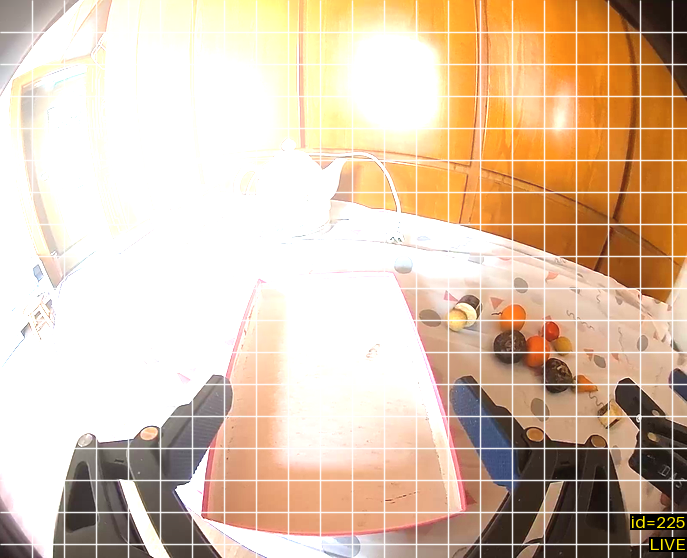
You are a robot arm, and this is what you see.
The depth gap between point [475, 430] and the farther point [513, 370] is 17.7 centimetres.
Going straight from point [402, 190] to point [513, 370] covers 42.6 centimetres.
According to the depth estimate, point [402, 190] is 52.8 centimetres from the camera.
